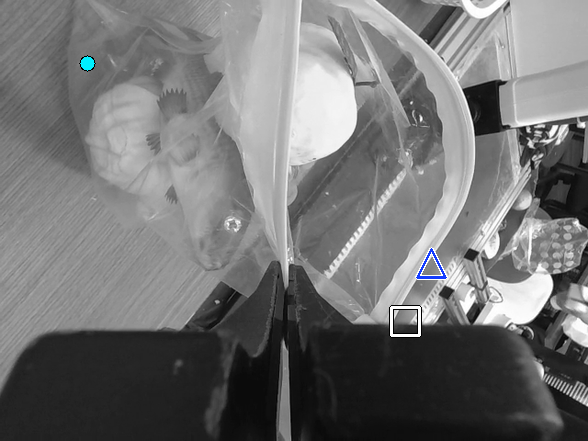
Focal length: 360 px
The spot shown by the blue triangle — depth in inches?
30.3
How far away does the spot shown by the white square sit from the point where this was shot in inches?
30.7
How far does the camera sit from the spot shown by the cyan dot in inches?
11.1
